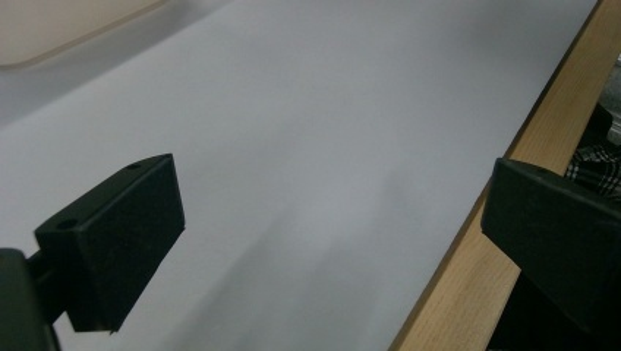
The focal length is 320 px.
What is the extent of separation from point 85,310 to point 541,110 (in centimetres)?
22.6

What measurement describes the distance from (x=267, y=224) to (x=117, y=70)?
0.140m

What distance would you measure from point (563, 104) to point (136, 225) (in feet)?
0.746

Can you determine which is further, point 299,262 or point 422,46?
point 422,46

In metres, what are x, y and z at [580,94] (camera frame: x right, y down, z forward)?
(0.164, -0.050, 0.192)

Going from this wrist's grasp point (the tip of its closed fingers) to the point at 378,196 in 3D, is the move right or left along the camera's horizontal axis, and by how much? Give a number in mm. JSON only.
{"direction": "right", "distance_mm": 22}

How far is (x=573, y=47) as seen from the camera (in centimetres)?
21.7

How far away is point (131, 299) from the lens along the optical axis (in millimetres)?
68

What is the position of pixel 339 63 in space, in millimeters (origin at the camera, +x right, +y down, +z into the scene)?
(18, -70, 198)

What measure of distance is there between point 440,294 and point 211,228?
0.321 feet

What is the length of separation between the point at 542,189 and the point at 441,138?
99 millimetres

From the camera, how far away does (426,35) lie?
217 mm

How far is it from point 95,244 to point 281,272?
0.079 m

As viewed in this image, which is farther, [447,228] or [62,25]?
[62,25]

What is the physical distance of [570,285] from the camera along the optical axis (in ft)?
0.223

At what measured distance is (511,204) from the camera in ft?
0.270

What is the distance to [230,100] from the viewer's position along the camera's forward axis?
180mm

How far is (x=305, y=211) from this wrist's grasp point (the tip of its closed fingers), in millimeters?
37

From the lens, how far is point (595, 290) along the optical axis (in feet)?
0.207

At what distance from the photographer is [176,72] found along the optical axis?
0.192 meters

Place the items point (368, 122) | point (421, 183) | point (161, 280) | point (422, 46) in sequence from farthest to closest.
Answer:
point (422, 46)
point (368, 122)
point (421, 183)
point (161, 280)

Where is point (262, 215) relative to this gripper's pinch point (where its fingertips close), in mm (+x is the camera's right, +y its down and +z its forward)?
(-31, 16, 30)

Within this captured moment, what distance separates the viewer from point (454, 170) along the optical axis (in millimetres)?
157

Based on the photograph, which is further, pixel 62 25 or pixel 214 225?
pixel 62 25

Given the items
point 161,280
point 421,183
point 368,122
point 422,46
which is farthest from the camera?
point 422,46

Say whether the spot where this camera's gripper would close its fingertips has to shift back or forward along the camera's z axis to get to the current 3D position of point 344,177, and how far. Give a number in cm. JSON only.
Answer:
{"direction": "forward", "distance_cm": 4.2}

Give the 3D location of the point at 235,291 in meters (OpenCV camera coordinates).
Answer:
(-0.029, 0.045, 0.124)
